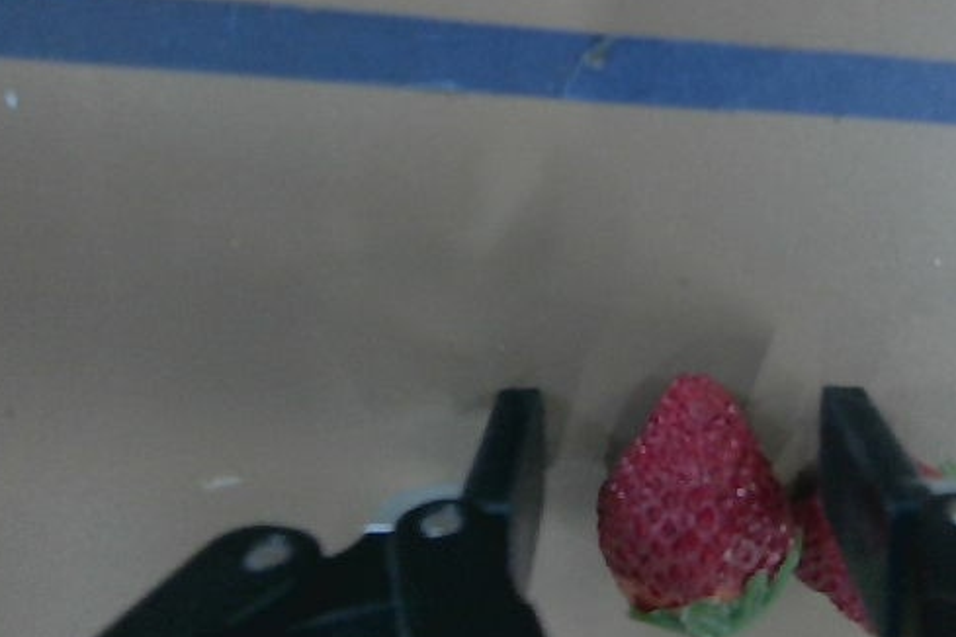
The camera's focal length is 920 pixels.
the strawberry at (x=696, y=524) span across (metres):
0.031
